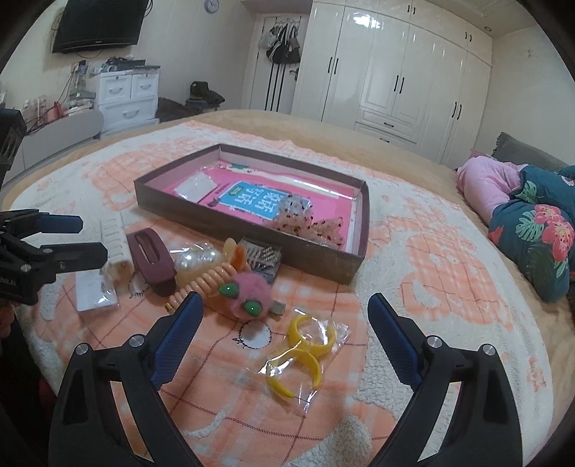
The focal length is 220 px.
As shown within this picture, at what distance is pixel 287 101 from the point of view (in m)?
2.788

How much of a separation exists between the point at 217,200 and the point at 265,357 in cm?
23.2

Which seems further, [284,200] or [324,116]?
[324,116]

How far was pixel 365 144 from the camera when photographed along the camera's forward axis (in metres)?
1.029

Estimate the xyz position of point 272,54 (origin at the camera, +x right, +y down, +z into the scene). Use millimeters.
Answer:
(-186, -2632, 2399)

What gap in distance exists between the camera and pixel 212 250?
0.183 meters

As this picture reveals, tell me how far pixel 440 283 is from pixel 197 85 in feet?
8.780

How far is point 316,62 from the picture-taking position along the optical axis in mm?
2011

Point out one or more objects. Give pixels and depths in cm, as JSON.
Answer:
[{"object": "brown tray", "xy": [253, 234], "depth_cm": 21.7}]

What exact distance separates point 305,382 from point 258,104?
3602 mm

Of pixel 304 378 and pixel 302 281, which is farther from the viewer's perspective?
pixel 302 281

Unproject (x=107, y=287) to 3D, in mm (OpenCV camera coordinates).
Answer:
(-153, 44, 140)

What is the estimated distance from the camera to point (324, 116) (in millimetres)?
2371

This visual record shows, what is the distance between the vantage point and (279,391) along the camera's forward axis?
113 mm

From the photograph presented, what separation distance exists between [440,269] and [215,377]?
30.9cm

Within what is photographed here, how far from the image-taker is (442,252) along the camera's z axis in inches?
11.72

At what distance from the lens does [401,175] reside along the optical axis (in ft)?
2.210

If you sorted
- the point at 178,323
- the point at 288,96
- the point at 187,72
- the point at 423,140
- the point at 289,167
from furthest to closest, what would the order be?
the point at 288,96, the point at 423,140, the point at 187,72, the point at 289,167, the point at 178,323
